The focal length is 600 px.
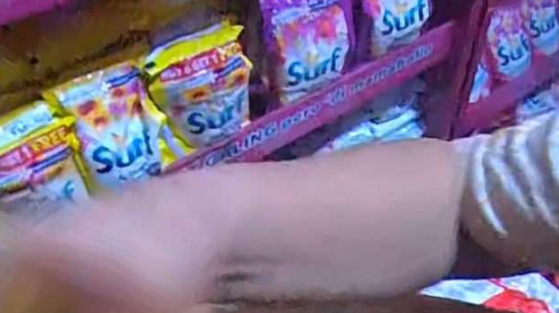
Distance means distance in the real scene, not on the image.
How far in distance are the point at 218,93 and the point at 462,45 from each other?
359 millimetres

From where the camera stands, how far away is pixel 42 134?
0.436m

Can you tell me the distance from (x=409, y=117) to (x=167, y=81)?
400mm

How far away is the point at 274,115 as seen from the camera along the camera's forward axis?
0.574m

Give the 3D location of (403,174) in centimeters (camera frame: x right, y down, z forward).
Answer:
(6.7, 1.0, 32.4)

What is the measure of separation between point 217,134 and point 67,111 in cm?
13.3

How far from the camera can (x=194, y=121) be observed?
514 millimetres

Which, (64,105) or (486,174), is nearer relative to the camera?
(486,174)

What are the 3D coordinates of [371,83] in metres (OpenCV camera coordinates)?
(0.098, -0.078, 0.636)

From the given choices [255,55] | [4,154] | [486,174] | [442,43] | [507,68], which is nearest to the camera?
[486,174]

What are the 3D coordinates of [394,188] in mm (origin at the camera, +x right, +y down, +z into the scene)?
(61, 17, 318)

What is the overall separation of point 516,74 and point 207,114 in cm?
55.6

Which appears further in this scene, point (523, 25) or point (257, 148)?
point (523, 25)

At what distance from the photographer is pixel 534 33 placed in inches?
34.27

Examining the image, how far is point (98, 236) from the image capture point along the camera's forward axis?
0.167 m

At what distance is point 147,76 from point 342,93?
0.217 metres

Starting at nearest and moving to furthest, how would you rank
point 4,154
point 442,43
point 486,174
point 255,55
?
point 486,174 < point 4,154 < point 255,55 < point 442,43

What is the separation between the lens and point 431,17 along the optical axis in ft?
2.035

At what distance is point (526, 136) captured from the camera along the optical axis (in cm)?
30.0

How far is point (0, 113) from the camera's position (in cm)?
45.1

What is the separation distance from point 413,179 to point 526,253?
0.067 metres

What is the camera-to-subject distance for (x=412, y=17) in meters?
0.598

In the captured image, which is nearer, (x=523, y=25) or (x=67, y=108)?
(x=67, y=108)
